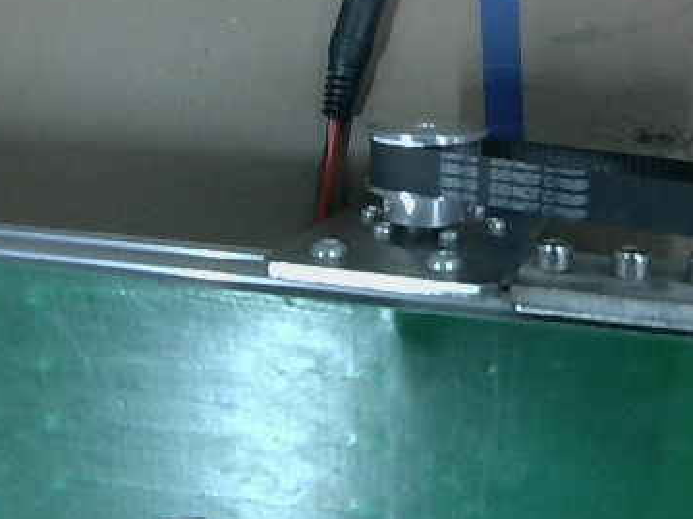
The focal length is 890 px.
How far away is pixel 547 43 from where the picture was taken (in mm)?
218

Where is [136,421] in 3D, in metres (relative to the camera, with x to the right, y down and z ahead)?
(-0.046, 0.035, 0.203)

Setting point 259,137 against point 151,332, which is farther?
point 259,137

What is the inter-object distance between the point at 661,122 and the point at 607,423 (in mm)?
85

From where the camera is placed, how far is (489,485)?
17.7 cm

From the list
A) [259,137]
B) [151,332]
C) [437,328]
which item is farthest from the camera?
[259,137]

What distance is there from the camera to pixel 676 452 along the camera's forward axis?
162 mm

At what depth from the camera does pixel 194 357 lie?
0.19m

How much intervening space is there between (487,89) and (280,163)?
0.06 metres

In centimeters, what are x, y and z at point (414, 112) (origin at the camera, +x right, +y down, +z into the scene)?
(1.8, -3.9, 23.4)

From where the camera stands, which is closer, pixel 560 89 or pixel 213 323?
pixel 213 323

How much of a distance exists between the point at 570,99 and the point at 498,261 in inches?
2.50

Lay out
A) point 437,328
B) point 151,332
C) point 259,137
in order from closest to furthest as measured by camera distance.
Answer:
1. point 437,328
2. point 151,332
3. point 259,137

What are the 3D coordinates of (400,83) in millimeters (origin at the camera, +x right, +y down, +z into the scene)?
(14, -46, 233)

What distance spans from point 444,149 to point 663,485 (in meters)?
0.08

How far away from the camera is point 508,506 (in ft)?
0.58

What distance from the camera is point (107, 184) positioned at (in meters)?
0.27

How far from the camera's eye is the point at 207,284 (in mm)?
186

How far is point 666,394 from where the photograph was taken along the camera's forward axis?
0.522 feet

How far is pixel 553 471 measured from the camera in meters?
0.17

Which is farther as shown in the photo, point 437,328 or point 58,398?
point 58,398

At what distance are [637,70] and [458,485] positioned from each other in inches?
4.27
